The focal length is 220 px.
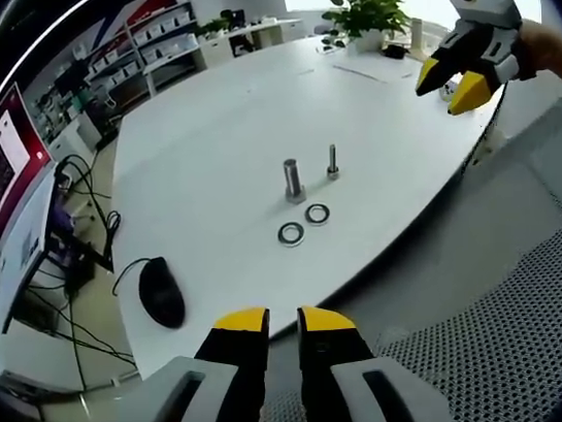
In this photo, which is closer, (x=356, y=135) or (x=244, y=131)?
(x=356, y=135)

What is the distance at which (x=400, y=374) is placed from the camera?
0.048m

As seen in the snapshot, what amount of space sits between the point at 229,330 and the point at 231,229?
0.239 m

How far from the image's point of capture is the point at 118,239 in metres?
0.341

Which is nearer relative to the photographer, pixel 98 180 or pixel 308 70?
pixel 308 70

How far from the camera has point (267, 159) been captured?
0.388 m

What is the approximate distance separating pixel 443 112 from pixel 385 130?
0.243 metres

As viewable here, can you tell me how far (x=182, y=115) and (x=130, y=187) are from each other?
29.0cm

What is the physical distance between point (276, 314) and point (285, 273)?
0.052 meters

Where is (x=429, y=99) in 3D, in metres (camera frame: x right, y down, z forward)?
(0.431, -0.322, 0.463)

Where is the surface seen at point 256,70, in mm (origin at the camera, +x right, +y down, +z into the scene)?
(-93, -539, 712)

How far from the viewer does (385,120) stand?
41.6 centimetres

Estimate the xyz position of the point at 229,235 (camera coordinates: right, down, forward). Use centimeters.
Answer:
(-7.5, 3.6, 30.9)

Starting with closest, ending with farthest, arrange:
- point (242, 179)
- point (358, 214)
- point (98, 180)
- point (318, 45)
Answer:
point (358, 214), point (242, 179), point (318, 45), point (98, 180)

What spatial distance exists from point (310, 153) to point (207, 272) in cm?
26.3

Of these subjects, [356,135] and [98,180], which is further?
[98,180]

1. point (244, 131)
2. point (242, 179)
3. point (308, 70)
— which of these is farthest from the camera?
point (308, 70)

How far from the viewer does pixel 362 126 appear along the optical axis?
0.410 metres

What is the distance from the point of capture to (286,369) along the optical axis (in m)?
0.196

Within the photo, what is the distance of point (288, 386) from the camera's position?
0.183 m

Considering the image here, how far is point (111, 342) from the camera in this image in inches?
35.07

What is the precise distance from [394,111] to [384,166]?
208mm

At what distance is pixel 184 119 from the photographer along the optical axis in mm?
556
